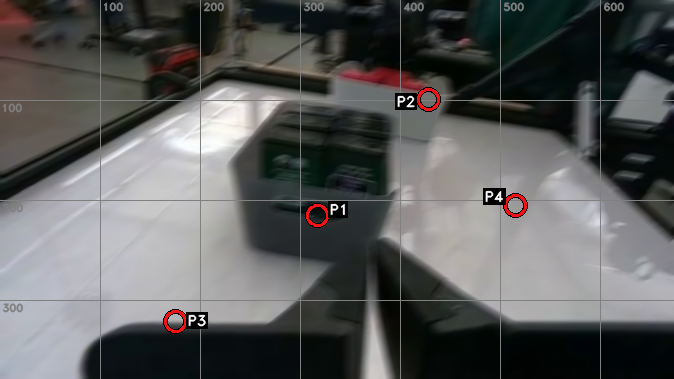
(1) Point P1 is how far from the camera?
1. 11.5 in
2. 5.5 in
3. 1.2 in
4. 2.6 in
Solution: 1
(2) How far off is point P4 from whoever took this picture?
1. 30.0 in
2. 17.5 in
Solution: 2
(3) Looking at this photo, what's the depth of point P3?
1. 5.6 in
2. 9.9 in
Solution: 2
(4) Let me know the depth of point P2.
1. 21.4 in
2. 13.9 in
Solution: 1
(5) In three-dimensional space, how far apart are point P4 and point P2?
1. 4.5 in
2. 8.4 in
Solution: 2
